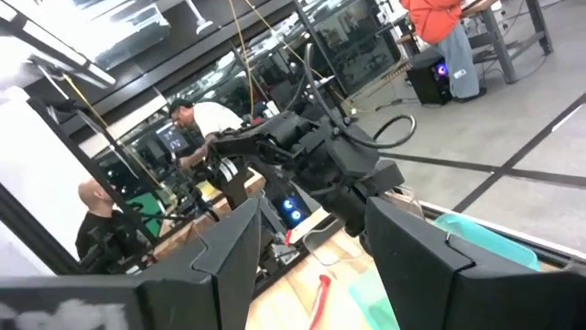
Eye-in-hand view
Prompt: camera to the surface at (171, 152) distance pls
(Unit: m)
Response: 3.27

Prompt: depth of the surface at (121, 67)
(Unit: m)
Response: 4.43

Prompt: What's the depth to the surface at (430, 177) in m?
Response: 2.35

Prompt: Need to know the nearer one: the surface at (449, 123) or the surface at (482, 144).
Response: surface at (482, 144)

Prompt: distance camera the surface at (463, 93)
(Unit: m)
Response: 3.06

